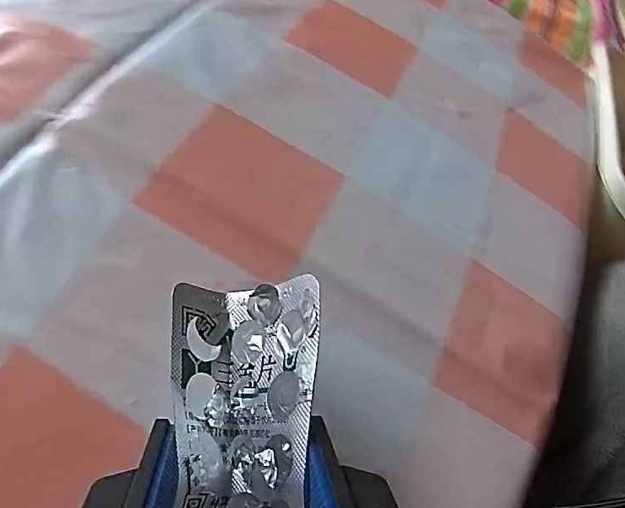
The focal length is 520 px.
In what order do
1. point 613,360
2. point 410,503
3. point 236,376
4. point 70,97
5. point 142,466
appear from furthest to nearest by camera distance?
point 613,360
point 70,97
point 410,503
point 236,376
point 142,466

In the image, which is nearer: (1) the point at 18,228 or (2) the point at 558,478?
(1) the point at 18,228

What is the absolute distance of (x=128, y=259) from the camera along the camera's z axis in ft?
0.478

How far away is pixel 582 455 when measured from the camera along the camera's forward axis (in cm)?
20.7

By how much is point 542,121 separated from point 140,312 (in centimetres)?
23.3

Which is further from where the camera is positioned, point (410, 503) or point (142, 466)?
point (410, 503)

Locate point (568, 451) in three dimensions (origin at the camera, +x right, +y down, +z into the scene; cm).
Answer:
(12.6, 9.0, 21.3)

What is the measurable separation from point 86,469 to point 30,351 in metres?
0.036

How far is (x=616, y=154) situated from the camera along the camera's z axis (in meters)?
0.262

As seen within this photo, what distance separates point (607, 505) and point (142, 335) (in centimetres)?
22.6

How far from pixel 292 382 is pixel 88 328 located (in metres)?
0.059

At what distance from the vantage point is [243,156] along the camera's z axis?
0.586 ft

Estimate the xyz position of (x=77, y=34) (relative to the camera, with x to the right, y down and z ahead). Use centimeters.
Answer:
(-9.4, -9.4, 18.5)

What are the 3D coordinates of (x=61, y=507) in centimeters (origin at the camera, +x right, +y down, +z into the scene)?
(-6.1, 6.3, 10.7)

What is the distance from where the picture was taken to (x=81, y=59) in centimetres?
17.9

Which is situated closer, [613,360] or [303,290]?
[303,290]

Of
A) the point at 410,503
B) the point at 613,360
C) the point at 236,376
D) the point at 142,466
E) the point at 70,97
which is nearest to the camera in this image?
the point at 142,466

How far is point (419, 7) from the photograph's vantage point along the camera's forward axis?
27.9cm

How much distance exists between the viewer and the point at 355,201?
185 mm

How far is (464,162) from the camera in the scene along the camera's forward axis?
217 millimetres

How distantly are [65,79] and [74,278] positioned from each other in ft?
0.278

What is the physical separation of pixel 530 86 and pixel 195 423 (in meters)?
0.268

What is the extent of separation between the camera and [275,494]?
109mm
